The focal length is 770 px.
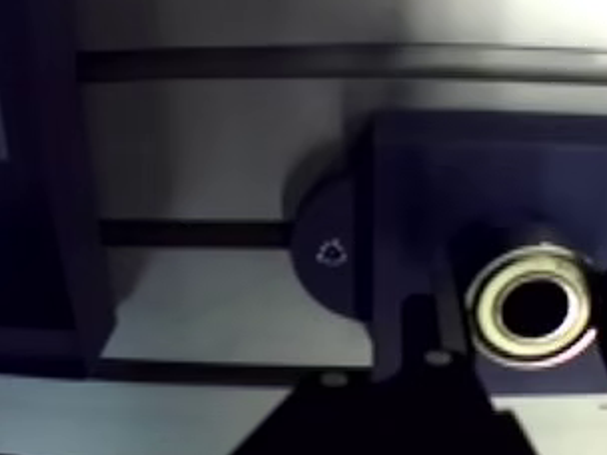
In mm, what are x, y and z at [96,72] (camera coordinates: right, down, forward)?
(-58, -43, 205)

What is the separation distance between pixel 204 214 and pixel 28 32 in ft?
0.234

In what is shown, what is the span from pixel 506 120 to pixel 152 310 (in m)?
0.120

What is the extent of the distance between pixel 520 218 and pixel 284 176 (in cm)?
6.5

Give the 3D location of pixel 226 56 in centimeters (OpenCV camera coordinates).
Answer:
(-2.1, -4.5, 20.1)

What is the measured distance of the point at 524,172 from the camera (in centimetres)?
17.5

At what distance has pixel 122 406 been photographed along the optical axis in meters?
0.252

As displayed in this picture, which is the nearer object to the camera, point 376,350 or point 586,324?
point 586,324

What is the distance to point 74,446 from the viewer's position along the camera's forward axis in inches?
10.38

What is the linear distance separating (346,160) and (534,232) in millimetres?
53

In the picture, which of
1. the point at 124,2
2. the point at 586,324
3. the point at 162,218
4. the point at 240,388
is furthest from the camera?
the point at 240,388

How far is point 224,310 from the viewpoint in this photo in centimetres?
23.0

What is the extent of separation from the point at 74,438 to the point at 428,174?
16.6cm

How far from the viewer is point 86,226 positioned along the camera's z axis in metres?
0.207

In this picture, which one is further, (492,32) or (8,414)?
(8,414)

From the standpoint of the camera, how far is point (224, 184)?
0.212 meters

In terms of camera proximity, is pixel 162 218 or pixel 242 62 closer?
pixel 242 62

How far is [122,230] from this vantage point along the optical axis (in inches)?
8.92

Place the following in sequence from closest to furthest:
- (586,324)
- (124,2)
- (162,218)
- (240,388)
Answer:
(586,324) < (124,2) < (162,218) < (240,388)

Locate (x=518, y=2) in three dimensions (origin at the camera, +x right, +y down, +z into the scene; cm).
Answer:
(5.3, -5.6, 18.0)

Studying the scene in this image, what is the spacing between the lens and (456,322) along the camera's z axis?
14.9 cm

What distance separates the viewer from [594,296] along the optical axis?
0.170 m

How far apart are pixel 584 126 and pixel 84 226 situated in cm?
13.5
